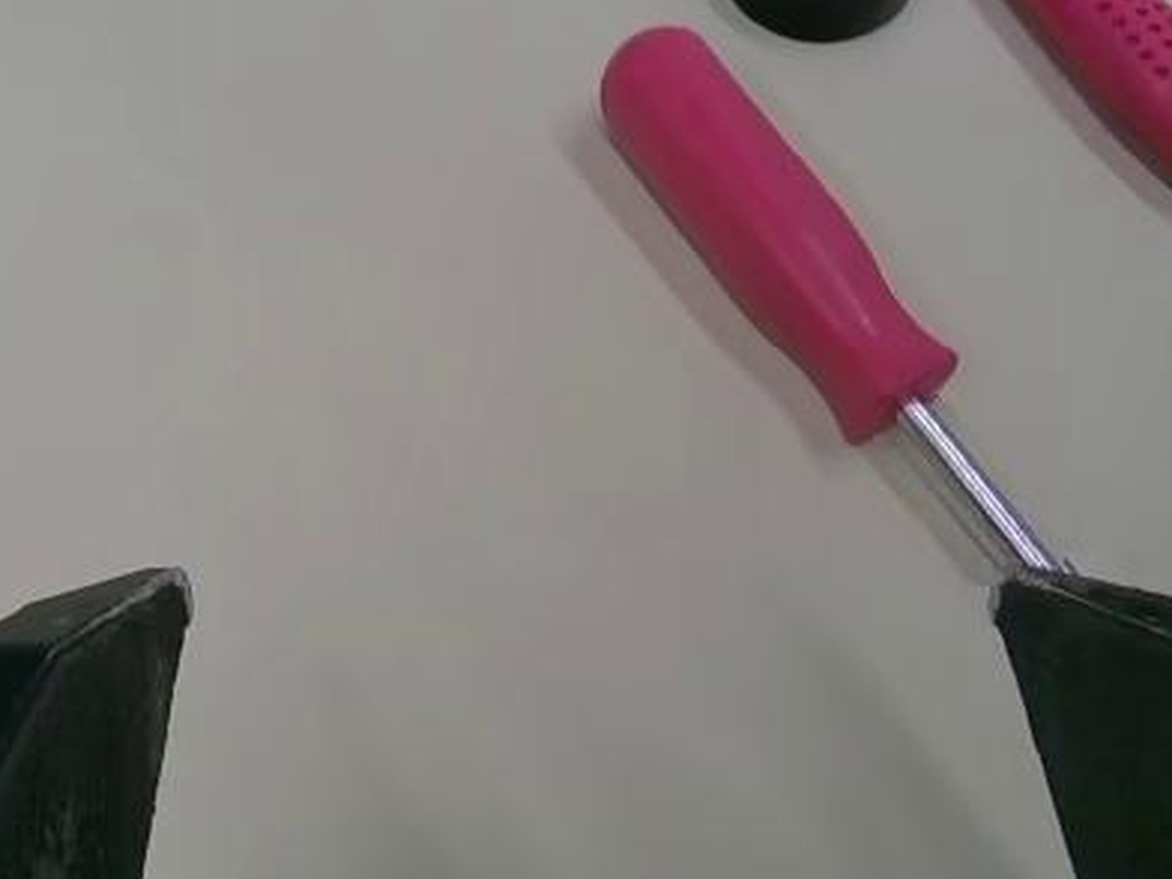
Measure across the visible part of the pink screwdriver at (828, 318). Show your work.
Actual size ≈ 2.0 cm
Endpoints: (787, 351), (881, 277)
Size in the image = √((881 - 787)² + (351 - 277)²) = 120 px
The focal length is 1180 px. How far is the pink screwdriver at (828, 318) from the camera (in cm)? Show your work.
Distance from the camera = focal length × actual size / size in the image = 1180 × 2.0 / 120 = 19.7 cm
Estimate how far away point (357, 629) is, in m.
0.185
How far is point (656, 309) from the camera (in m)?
0.216
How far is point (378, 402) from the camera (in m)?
0.206
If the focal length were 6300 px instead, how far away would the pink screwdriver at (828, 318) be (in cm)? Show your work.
Distance from the camera = focal length × actual size / size in the image = 6300 × 2.0 / 120 = 105.0 cm
